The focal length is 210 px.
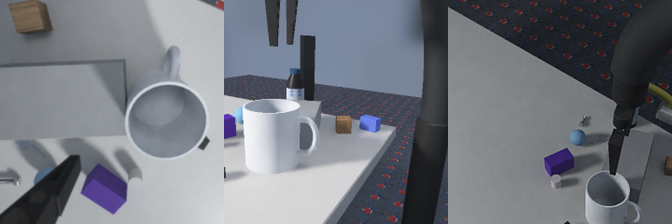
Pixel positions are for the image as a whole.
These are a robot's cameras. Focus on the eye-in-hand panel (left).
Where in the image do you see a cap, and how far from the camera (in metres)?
(135, 179), 0.338 metres

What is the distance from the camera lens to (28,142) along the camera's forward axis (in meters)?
0.362

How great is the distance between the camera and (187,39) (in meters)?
0.286

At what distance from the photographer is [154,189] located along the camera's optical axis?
0.371 m

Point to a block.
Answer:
[105, 189]

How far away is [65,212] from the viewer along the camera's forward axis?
1.328 ft

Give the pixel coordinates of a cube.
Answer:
(30,17)

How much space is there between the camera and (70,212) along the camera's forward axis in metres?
0.404

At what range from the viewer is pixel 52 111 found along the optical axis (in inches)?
11.00

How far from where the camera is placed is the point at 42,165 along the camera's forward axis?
1.237ft

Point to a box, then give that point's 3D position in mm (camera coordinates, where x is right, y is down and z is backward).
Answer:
(58,99), at (-67, -17, -273)

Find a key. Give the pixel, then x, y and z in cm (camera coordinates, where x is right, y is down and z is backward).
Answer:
(27,145), at (-13.5, 5.4, -36.4)

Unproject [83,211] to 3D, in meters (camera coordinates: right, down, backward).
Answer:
(-0.050, 0.182, -0.401)

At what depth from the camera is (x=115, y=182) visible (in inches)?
13.90

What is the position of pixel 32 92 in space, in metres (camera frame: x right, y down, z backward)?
(-0.099, -0.025, -0.274)

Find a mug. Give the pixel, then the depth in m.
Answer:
[165,112], 0.320 m
